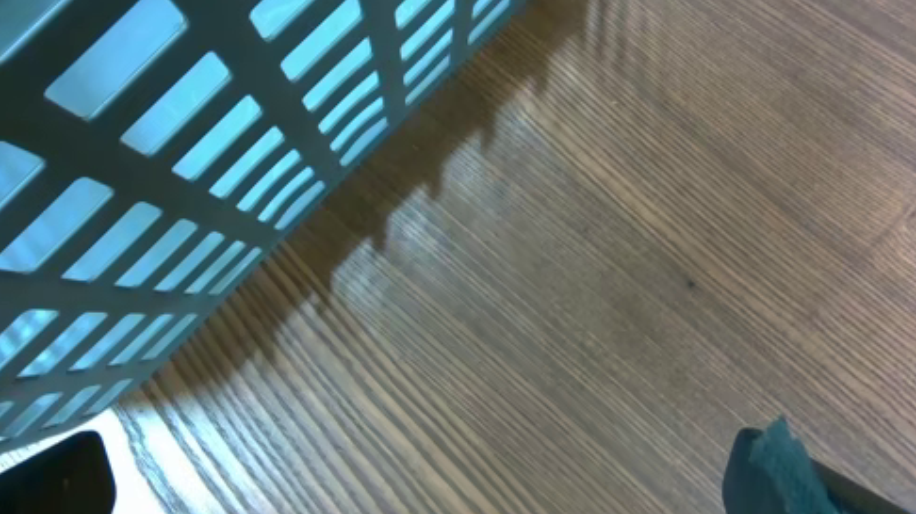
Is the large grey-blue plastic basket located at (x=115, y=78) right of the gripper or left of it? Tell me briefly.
Left, I think.
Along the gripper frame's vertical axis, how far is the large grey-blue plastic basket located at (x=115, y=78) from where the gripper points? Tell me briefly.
That's 5.1 centimetres up, gripper frame.
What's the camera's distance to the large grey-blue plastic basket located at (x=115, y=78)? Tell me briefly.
I'd estimate 11.2 centimetres.
